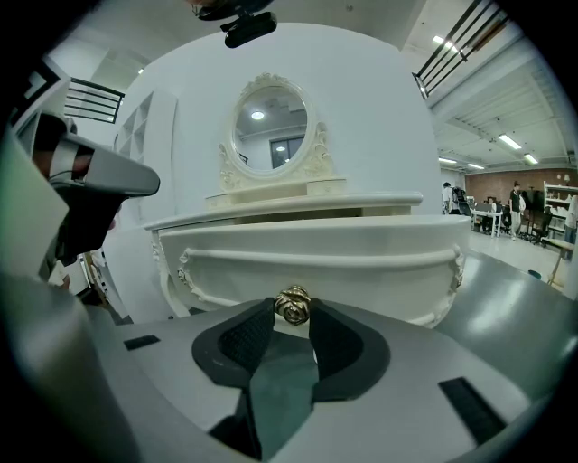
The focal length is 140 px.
Query: The surface at (365, 132) closer than the surface at (228, 235)? True or false?
Result: False
Query: In three-dimensional space, how far apart are the surface at (365, 132) and the surface at (195, 249)?
Result: My estimate is 86.9 cm.
Query: What's the 3D distance the surface at (181, 208) to the surface at (228, 235)?
Result: I'd say 109.0 cm.
Query: I want the one farther from the camera, the surface at (209, 266) or the surface at (301, 159).
Result: That would be the surface at (301, 159).
